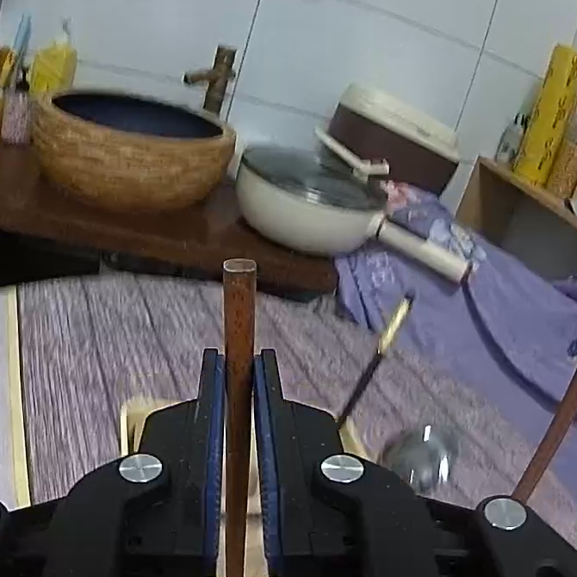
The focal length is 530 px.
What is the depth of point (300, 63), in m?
1.206
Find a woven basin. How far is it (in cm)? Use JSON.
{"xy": [133, 146], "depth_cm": 81.1}
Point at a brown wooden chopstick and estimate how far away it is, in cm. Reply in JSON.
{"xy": [238, 327], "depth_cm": 11.7}
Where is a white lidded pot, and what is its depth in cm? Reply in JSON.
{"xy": [313, 198], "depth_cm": 86.2}
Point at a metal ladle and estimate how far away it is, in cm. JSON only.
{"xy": [421, 456], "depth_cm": 26.3}
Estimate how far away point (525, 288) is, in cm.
87.3
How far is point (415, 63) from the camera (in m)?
1.228
